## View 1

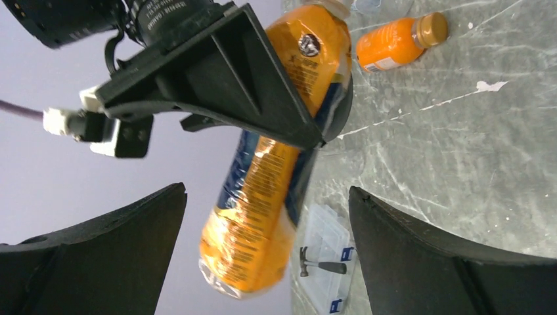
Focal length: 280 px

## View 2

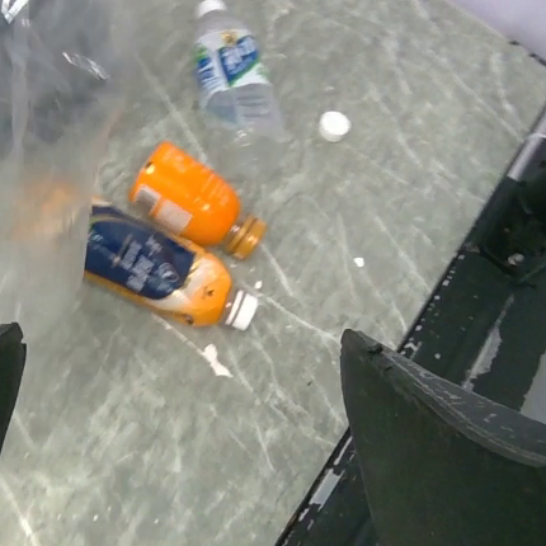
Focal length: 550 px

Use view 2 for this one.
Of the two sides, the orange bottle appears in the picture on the left.
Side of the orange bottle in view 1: right.
